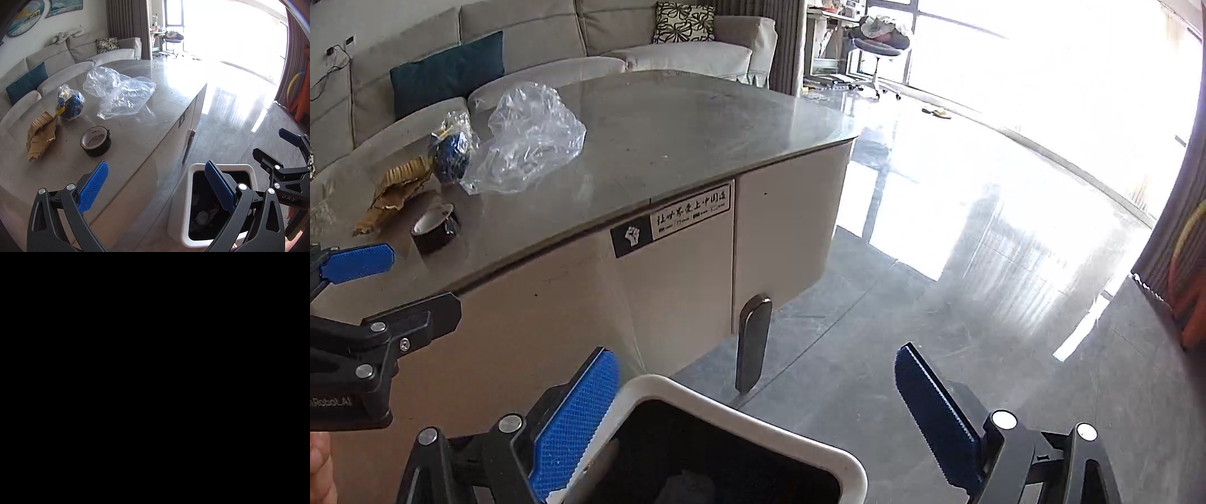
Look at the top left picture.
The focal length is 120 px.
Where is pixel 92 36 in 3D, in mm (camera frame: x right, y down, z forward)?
(-1081, -1625, 1372)

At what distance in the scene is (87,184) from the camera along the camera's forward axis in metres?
0.07

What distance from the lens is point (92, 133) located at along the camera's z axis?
17.4 cm

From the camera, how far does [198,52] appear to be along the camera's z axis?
2.89 metres

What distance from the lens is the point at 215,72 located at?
181.5 centimetres

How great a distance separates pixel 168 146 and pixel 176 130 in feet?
0.12

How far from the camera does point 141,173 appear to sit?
15.5 cm

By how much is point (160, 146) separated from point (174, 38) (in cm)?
329.5

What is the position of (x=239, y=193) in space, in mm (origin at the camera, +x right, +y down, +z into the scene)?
(56, 42, 56)

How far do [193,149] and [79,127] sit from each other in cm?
59.5

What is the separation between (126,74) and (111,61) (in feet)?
4.04

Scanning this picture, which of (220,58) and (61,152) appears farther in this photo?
(220,58)

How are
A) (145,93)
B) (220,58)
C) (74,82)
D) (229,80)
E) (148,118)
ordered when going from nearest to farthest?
1. (148,118)
2. (145,93)
3. (74,82)
4. (229,80)
5. (220,58)

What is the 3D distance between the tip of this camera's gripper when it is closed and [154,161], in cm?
5.7

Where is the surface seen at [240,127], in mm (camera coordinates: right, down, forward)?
(664, -20, 760)

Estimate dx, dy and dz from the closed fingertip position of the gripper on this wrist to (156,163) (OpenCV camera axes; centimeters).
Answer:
(0.3, 2.2, 6.8)

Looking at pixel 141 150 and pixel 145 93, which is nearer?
pixel 141 150

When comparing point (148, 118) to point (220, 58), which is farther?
point (220, 58)

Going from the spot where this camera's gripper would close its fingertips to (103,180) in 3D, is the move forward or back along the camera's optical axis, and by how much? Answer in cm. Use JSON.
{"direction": "back", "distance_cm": 3.3}

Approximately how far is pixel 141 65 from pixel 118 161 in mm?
494

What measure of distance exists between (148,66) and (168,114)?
0.38m

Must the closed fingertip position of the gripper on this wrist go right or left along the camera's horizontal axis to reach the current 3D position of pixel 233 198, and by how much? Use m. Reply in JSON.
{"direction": "right", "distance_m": 0.051}

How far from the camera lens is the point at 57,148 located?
167 mm

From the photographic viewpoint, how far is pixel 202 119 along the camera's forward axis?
0.84 meters

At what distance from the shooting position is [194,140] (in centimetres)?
69.7

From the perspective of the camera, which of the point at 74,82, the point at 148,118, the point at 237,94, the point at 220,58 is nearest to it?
the point at 148,118

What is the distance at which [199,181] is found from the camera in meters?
0.30
